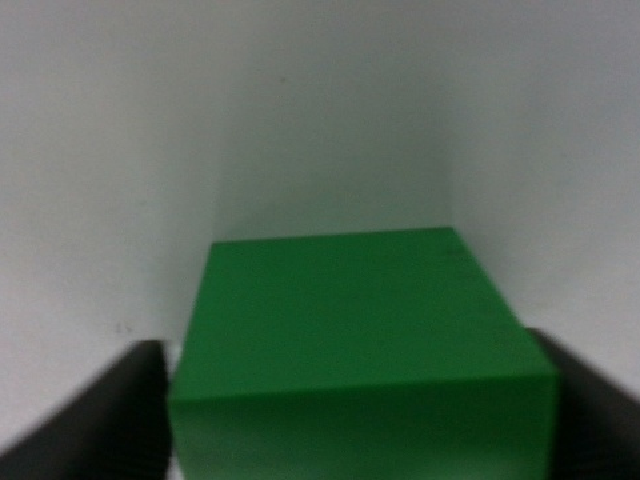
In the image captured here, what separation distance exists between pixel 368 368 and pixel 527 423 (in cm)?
2.6

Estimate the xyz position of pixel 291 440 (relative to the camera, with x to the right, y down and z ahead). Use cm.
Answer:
(-0.4, 3.0, 9.0)

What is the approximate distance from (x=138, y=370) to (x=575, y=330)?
95mm

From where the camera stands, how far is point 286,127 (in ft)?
0.377

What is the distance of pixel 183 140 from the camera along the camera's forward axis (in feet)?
0.376

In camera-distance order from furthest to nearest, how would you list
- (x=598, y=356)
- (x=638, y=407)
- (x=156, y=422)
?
(x=598, y=356)
(x=156, y=422)
(x=638, y=407)

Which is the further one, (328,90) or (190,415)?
(328,90)

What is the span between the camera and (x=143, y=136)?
0.373 ft

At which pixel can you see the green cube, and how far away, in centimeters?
(352, 334), 9.9 centimeters

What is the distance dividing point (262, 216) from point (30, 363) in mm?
61

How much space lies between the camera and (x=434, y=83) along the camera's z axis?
4.46 inches

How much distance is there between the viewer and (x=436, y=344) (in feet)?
0.318

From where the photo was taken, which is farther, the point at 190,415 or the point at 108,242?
the point at 108,242

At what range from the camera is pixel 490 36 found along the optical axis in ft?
0.363

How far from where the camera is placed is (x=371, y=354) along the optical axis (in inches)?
3.72

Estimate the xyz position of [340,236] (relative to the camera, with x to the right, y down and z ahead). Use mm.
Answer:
(4, -1, 124)

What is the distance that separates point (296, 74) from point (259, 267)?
0.037 metres

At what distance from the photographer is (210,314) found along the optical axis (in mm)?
103
